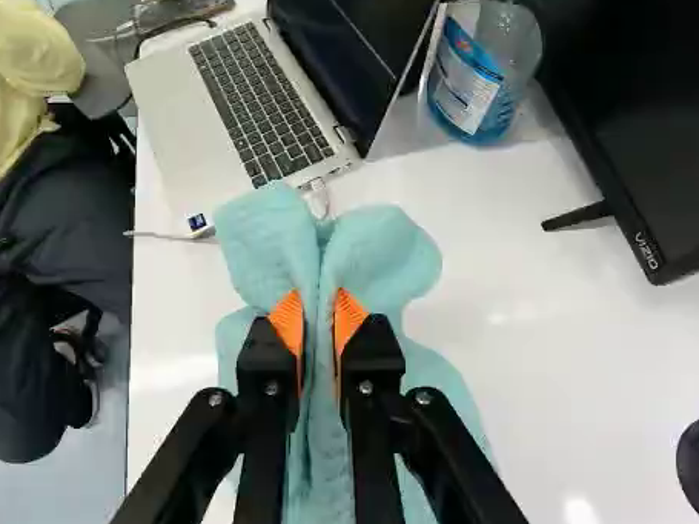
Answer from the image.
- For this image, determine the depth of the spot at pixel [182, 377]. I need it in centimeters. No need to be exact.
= 35
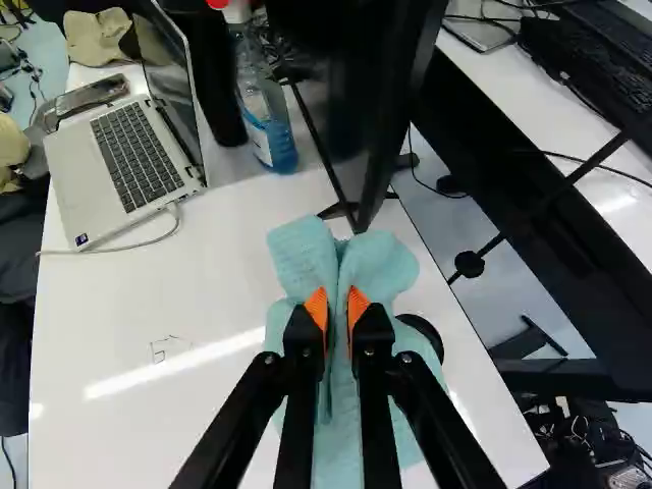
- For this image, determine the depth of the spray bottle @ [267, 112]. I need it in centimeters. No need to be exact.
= 36
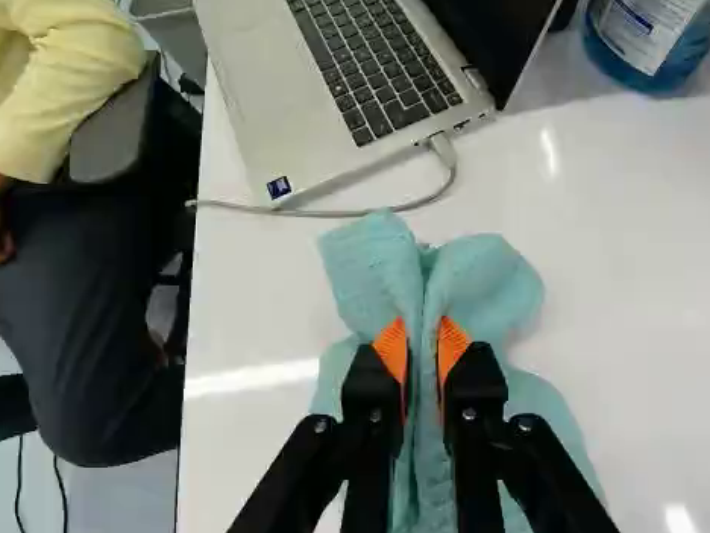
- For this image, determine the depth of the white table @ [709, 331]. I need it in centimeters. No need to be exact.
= 21
